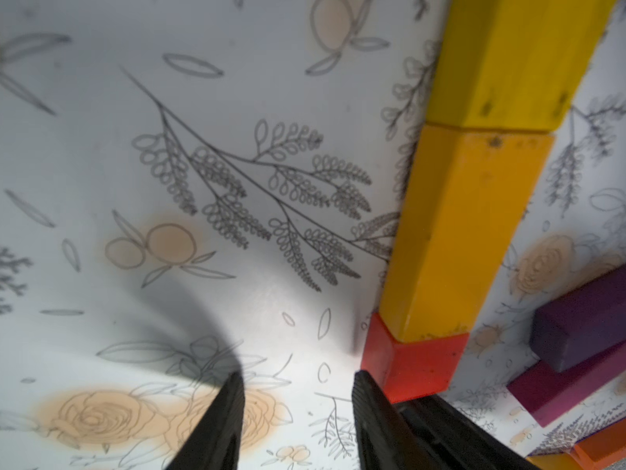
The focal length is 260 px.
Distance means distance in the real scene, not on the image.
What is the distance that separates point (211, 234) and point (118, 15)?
1.72 inches

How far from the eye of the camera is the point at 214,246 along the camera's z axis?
69mm

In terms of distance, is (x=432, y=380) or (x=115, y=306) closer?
(x=115, y=306)

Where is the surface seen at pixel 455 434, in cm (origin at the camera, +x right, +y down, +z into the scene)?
(5.4, 7.2, 10.6)

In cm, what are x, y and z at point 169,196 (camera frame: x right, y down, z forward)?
(-3.4, -0.9, 6.0)

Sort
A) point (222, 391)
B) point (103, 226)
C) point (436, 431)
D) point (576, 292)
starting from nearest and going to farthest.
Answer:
1. point (103, 226)
2. point (222, 391)
3. point (436, 431)
4. point (576, 292)

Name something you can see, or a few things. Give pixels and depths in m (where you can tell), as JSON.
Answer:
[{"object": "orange rectangular block", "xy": [615, 443]}, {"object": "flower-printed white tabletop", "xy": [200, 122], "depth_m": 0.055}, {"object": "dark purple rectangular block", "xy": [602, 309], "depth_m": 0.120}, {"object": "long amber rectangular block", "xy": [465, 211], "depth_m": 0.069}, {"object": "long yellow rectangular block", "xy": [513, 61], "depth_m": 0.056}, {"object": "red rectangular block", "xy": [415, 362], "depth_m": 0.092}]

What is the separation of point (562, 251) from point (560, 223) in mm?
16

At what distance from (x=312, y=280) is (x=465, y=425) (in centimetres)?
8.6

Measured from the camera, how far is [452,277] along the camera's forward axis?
0.259ft

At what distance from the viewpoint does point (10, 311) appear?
60 mm

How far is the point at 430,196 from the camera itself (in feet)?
0.227

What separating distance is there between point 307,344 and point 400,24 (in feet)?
0.295

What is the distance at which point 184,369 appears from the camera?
0.084 metres

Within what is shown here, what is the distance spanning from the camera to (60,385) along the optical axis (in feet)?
0.239

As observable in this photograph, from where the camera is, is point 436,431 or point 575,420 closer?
point 436,431

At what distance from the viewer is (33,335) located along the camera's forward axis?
0.211 feet

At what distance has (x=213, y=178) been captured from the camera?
0.201ft
